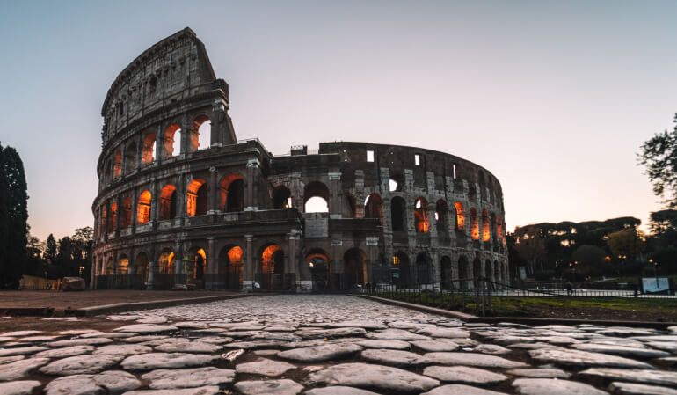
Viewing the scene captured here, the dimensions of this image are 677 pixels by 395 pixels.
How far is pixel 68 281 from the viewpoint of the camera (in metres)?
17.8

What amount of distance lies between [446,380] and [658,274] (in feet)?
189

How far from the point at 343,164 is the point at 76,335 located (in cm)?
2674

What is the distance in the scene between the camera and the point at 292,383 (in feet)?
6.12

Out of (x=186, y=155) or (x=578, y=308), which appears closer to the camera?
(x=578, y=308)

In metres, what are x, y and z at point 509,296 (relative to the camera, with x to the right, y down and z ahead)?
(5.77, 3.35, 12.83)

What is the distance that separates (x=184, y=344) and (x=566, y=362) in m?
2.62

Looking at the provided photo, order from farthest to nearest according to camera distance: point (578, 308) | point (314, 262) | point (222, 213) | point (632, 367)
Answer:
point (314, 262), point (222, 213), point (578, 308), point (632, 367)

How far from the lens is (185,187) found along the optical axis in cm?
2564

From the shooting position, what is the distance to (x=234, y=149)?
24531 millimetres

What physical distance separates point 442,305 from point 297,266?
1620 cm

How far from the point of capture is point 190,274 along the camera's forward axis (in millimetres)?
24922

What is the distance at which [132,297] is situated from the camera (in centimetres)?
1011

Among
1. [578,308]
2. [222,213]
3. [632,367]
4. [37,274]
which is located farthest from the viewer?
[37,274]

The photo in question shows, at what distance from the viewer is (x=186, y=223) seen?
82.5ft

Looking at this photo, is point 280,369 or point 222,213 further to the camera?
point 222,213

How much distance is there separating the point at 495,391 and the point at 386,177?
2866 centimetres

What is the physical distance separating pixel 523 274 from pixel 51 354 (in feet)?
193

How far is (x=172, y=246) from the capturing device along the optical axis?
2527 cm

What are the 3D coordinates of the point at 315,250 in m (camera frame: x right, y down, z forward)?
(-1.59, 3.60, 25.94)

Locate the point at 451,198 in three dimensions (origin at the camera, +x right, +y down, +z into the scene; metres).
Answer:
(9.50, 0.07, 31.98)

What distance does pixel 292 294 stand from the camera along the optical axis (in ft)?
65.6

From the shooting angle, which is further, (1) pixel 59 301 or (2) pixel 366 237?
(2) pixel 366 237
